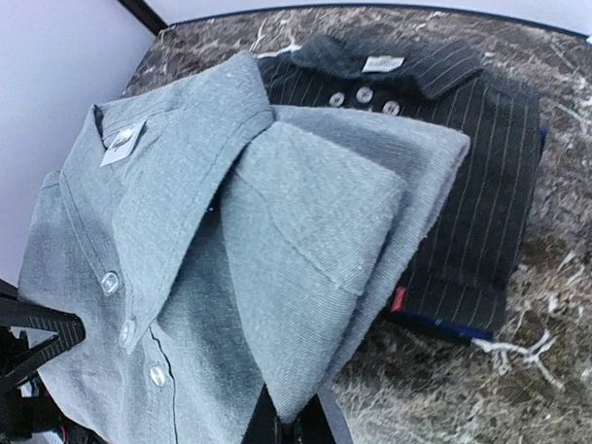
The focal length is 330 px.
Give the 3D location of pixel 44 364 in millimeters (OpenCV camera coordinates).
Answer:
(-158, 91, 154)

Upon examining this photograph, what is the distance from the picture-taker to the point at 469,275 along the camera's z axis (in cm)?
19.7

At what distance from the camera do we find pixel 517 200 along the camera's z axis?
0.20 meters

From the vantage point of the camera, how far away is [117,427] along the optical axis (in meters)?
0.15

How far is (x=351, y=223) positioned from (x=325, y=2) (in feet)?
1.63

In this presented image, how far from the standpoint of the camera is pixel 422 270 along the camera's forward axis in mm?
209

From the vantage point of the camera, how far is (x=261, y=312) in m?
0.10

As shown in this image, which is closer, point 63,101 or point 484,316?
point 484,316

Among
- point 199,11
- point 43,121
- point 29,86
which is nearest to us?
point 29,86

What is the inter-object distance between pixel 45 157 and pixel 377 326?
0.60 metres

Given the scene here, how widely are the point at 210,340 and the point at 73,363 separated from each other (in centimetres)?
12.1

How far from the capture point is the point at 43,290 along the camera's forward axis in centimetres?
15.7

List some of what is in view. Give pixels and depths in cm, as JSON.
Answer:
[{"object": "grey shirt", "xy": [306, 220], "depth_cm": 8.9}, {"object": "folded black pinstriped shirt", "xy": [470, 182], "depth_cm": 21.2}]

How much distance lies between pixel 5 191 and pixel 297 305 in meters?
0.62

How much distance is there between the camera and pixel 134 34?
1.895ft

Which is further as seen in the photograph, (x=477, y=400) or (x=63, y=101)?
(x=63, y=101)

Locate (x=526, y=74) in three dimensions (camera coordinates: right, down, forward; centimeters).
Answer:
(25.6, -16.2, 28.3)

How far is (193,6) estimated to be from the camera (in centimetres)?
53.1
